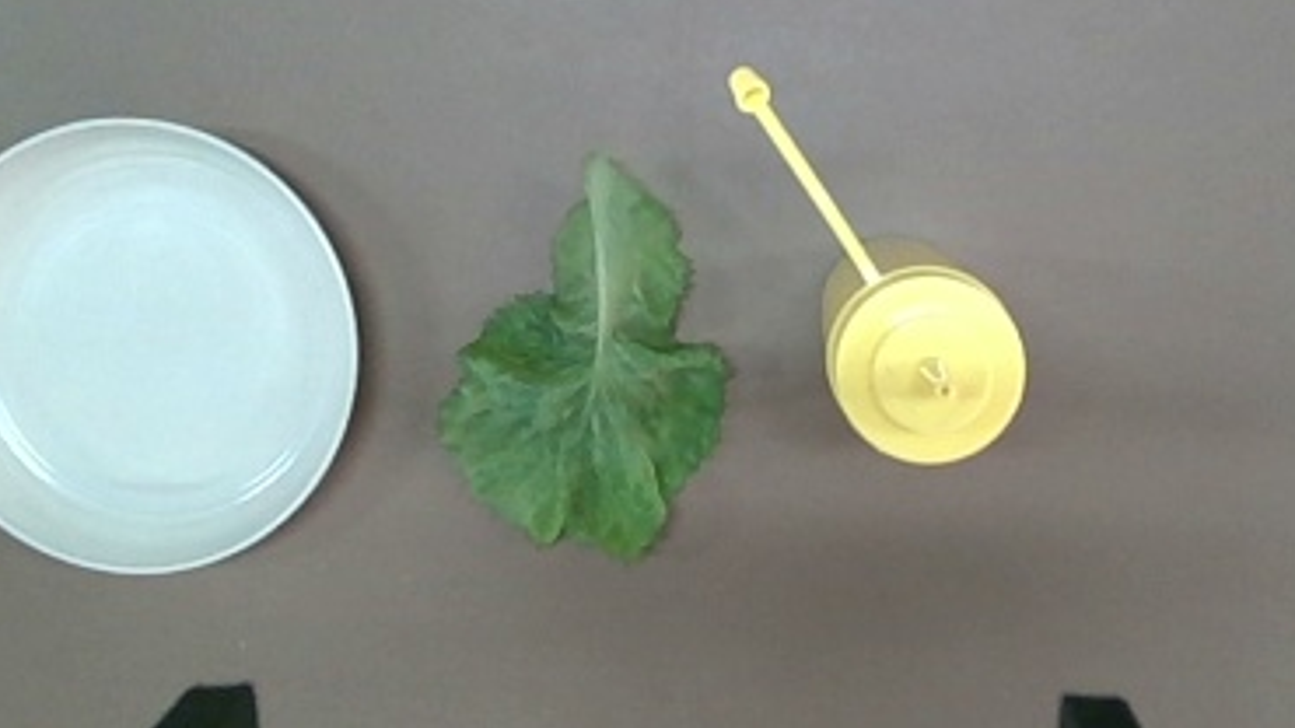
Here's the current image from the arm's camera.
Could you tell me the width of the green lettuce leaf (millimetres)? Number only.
109
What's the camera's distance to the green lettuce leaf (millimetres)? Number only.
584
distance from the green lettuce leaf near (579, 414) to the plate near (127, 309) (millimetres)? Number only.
207
